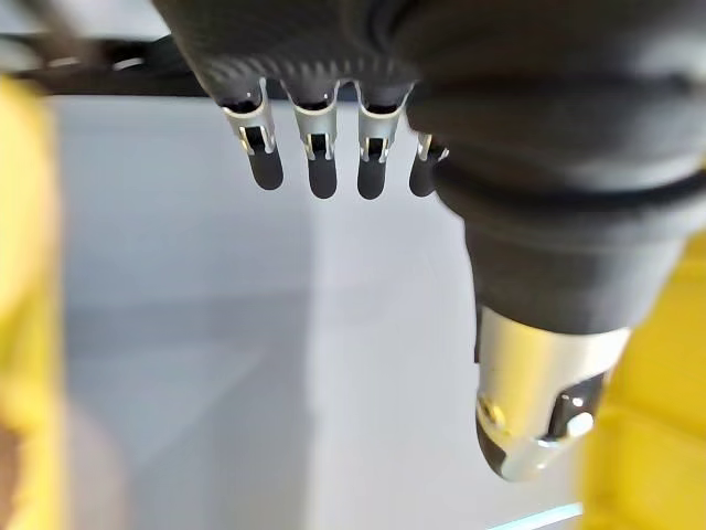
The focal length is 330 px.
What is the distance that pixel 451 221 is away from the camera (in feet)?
2.372

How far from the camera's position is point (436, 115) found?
0.060m

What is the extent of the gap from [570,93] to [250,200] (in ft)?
1.926

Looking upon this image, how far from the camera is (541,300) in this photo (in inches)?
2.47

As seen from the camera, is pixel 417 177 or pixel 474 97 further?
pixel 417 177

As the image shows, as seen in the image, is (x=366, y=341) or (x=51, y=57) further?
(x=366, y=341)

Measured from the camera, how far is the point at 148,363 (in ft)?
1.743

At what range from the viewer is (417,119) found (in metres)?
0.065

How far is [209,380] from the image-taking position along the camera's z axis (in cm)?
56.1

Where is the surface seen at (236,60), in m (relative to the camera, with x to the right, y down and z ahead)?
(-0.029, -0.050, 0.078)

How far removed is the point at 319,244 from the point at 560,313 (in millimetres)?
574

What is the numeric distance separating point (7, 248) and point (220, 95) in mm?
231

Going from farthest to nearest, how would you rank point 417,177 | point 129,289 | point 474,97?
point 129,289, point 417,177, point 474,97

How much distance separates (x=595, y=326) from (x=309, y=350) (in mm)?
590

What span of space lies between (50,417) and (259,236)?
15.06 inches

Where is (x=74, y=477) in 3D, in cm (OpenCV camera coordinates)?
(-43.7, 30.8, 50.1)

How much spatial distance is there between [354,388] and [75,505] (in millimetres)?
466

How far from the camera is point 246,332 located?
1.904ft

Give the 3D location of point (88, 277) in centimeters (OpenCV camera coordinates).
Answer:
(-41.2, 0.5, 50.3)

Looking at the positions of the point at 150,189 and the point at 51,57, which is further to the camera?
the point at 150,189

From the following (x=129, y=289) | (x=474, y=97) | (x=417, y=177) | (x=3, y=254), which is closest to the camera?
(x=474, y=97)

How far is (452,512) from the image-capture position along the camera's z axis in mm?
731

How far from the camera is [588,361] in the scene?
0.063m
